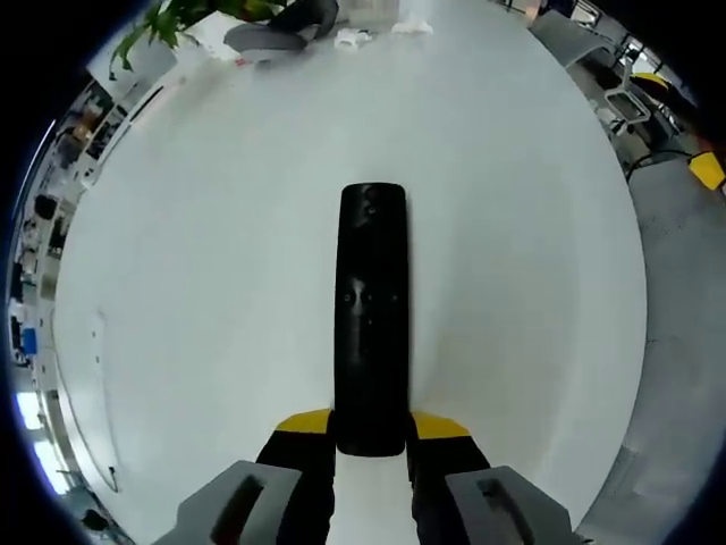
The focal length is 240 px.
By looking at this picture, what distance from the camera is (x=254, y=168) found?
5.92 inches

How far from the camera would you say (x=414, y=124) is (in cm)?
15.0

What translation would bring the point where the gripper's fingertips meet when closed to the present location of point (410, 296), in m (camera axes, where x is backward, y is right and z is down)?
(-0.007, 0.022, -0.048)

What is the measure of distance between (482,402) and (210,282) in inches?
7.59

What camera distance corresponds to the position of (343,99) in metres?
0.158

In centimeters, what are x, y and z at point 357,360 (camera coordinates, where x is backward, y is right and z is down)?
(-10.6, -0.8, 3.1)

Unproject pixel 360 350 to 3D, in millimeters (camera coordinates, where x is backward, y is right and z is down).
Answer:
(-107, -7, 27)

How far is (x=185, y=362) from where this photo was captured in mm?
131

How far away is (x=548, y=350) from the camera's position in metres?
0.123

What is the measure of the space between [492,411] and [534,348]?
0.047m

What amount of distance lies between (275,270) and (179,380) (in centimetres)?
12.1

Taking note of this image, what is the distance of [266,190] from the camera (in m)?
0.146

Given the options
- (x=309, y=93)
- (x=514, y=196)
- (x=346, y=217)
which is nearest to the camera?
(x=346, y=217)

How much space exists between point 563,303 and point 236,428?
9.35 inches

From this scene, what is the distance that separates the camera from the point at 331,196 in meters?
0.143

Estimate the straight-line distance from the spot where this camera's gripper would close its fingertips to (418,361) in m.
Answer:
0.029

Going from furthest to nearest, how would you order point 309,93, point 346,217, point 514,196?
point 309,93, point 514,196, point 346,217

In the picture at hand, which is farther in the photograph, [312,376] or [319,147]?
[319,147]

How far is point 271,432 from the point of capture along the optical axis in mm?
122

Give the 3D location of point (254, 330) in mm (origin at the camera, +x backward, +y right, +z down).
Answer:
(-132, -74, 24)

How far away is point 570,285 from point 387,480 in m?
0.179

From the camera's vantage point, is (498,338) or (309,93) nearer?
(498,338)

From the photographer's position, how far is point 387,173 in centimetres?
14.4

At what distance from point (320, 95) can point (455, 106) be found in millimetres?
121

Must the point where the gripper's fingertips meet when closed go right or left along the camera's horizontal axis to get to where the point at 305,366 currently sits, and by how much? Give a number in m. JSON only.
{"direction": "left", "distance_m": 0.037}

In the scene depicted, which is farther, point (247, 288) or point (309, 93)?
point (309, 93)

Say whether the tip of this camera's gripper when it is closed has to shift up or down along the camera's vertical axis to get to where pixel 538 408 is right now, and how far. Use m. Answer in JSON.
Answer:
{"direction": "down", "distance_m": 0.026}
